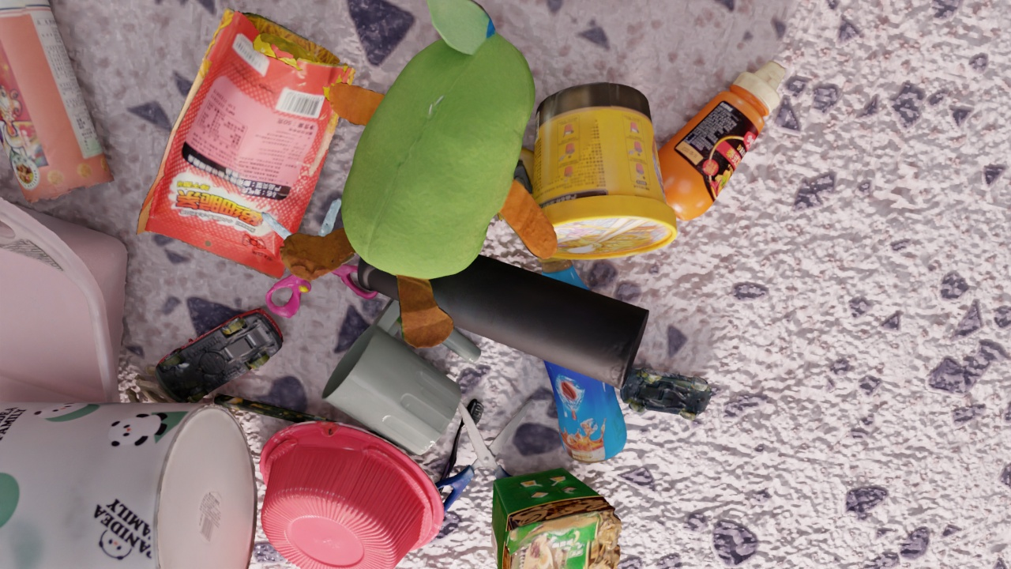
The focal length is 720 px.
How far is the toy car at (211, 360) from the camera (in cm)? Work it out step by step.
Endpoints: (162, 389), (276, 324)
Actual span ≈ 12.2 cm
Span in pixels = √((276 − 162)² + (389 − 324)²) = 131 px
Distance from the camera = focal length × actual span ÷ span in pixels = 720 × 12.2 ÷ 131 = 67.1 cm
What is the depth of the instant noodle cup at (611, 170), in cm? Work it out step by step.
Endpoints: (604, 82), (602, 258)
Actual span ≈ 14.2 cm
Span in pixels = √((604 − 602)² + (258 − 82)²) = 176 px
Distance from the camera = focal length × actual span ÷ span in pixels = 720 × 14.2 ÷ 176 = 58.1 cm
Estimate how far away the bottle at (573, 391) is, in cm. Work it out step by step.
Endpoints: (551, 261), (600, 461)
Actual span ≈ 19.1 cm
Span in pixels = √((600 − 551)² + (461 − 261)²) = 206 px
Distance from the camera = focal length × actual span ÷ span in pixels = 720 × 19.1 ÷ 206 = 66.8 cm
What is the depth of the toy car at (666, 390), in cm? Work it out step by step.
Endpoints: (622, 387), (709, 401)
Actual span ≈ 8.7 cm
Span in pixels = √((709 − 622)² + (401 − 387)²) = 88 px
Distance from the camera = focal length × actual span ÷ span in pixels = 720 × 8.7 ÷ 88 = 71.2 cm
